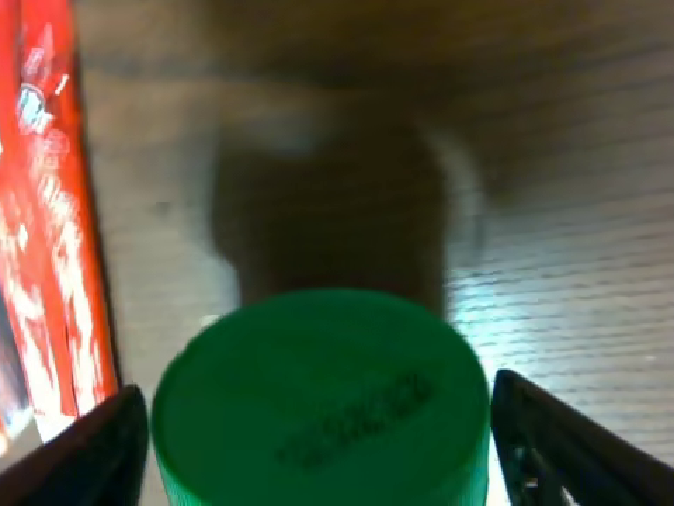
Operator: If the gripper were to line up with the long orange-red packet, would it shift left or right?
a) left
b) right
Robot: a)
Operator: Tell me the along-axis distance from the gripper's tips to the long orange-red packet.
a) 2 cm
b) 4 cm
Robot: b)
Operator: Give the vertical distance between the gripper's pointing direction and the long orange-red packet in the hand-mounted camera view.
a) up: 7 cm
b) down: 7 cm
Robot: a)
